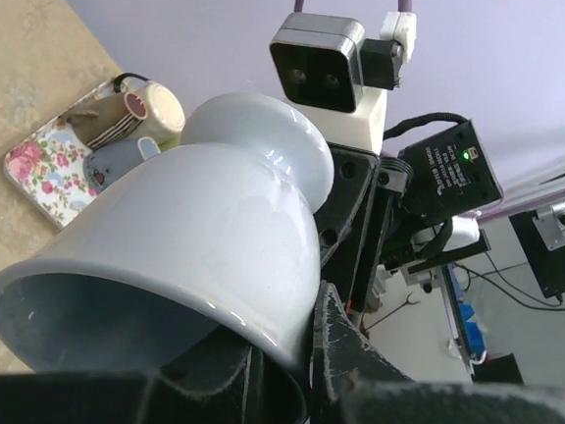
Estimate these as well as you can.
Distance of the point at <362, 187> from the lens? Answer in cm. 18.9
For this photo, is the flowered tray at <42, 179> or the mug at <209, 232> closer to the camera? mug
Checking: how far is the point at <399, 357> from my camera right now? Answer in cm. 274.6
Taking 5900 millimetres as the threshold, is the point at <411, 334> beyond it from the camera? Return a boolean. false
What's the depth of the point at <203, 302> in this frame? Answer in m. 0.084
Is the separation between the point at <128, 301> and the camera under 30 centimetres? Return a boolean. true
